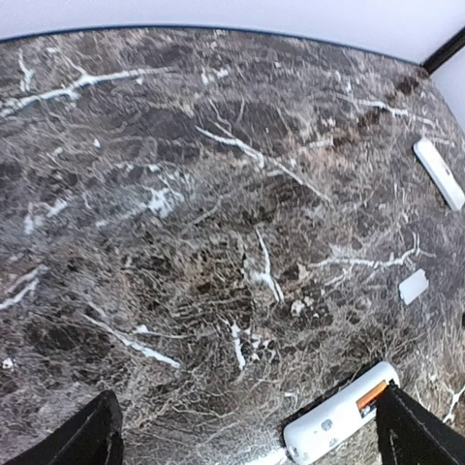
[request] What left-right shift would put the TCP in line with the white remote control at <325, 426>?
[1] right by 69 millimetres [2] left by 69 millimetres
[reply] [1]
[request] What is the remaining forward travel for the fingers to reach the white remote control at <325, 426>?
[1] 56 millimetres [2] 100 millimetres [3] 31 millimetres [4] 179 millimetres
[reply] [2]
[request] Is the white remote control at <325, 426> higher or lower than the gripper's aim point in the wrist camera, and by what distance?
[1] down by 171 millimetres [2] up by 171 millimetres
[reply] [1]
